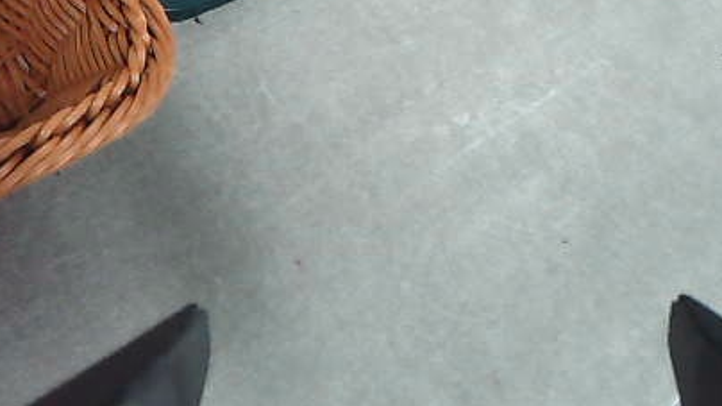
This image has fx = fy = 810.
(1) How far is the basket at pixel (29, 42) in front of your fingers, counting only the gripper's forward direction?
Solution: 7.1 in
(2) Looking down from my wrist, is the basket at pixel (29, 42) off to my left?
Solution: yes
